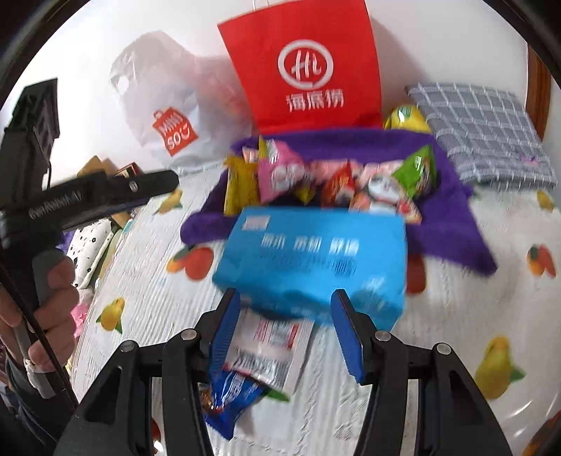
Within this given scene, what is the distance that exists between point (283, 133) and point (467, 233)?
32.4 centimetres

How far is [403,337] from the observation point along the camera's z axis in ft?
0.51

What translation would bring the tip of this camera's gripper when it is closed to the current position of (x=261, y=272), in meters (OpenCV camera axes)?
(-0.020, -0.011, 0.034)

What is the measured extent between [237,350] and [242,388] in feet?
0.12

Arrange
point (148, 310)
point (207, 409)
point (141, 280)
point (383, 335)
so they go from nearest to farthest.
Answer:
point (383, 335), point (207, 409), point (148, 310), point (141, 280)

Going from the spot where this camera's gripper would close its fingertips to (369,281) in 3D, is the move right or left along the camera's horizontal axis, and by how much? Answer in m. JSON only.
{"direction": "right", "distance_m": 0.055}

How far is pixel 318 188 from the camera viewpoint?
0.892 feet

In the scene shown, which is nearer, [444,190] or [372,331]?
[372,331]

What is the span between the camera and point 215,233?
0.27m

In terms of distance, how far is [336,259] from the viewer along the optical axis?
0.15m

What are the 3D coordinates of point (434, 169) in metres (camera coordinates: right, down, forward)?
(0.180, -0.085, 0.206)

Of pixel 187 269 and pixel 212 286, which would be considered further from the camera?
pixel 187 269

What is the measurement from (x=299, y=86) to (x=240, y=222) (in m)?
0.25

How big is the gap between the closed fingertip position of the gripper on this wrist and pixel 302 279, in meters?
0.03

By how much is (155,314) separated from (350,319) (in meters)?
0.25

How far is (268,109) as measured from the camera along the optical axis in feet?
1.07

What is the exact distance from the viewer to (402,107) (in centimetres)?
29.7

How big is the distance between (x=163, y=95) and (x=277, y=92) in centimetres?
20.1

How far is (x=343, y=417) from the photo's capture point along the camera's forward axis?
12.4 cm

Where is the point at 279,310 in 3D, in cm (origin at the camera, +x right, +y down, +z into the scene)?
(-0.5, 6.0, 17.4)

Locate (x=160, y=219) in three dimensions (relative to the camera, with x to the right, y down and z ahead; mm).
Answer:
(-234, -36, 354)

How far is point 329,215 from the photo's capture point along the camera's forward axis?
0.590ft

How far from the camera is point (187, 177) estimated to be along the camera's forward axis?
42.4 centimetres

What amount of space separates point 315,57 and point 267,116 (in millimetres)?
140

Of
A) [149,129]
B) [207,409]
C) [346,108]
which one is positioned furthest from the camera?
[149,129]

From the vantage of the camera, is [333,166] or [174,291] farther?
[333,166]

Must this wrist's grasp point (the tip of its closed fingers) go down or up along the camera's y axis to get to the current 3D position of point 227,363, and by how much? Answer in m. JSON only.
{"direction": "down", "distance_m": 0.076}
